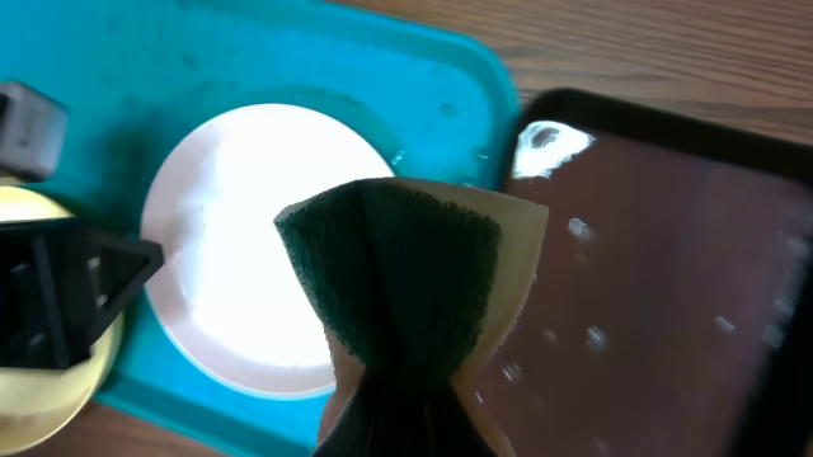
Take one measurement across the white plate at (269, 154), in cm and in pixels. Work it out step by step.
Actual size ≈ 18.7 cm
Edges: (216, 378), (291, 106)
Apparent size = √((291 − 216)² + (378 − 106)²) = 282 px
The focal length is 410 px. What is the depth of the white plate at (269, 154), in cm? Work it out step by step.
Distance = focal length × actual size / apparent size = 410 × 18.7 / 282 = 27.2 cm
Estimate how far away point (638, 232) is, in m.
0.24
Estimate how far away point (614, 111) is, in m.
0.21
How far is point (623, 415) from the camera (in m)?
0.25
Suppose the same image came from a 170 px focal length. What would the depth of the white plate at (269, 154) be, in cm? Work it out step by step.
Distance = focal length × actual size / apparent size = 170 × 18.7 / 282 = 11.3 cm
